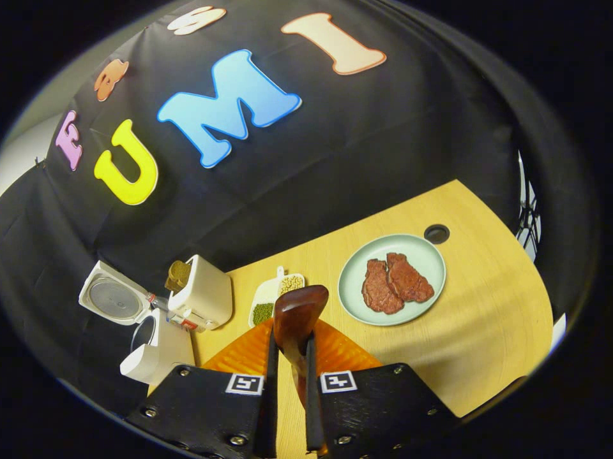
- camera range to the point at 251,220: 66 centimetres
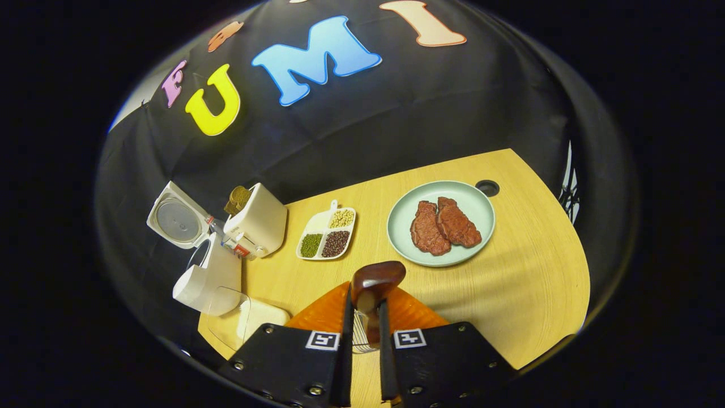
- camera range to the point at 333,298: 11 centimetres
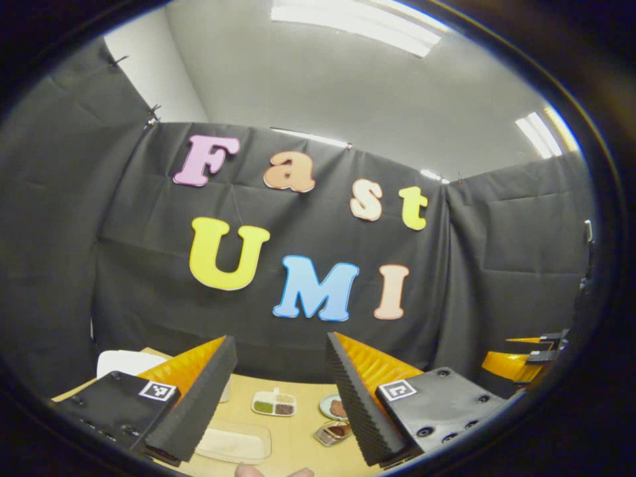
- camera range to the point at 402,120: 218 centimetres
